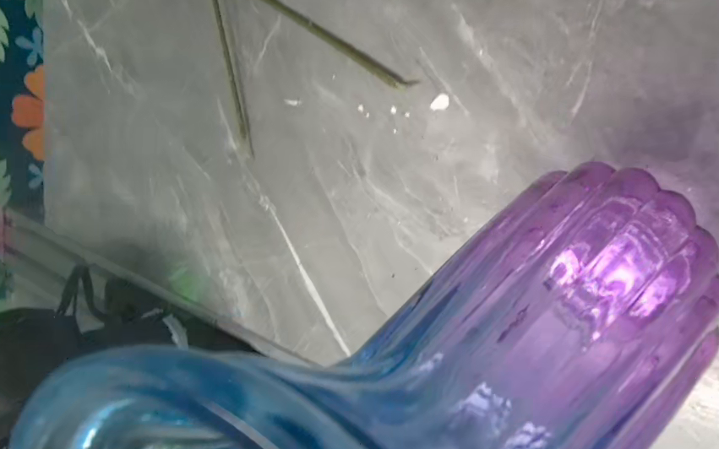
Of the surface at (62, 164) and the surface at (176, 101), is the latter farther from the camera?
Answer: No
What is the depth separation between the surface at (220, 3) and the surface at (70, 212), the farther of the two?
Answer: About 19.4 cm
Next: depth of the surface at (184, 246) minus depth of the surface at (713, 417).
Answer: About 29.0 cm
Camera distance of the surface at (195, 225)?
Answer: About 52.5 cm
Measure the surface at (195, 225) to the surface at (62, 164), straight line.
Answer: About 22.8 cm
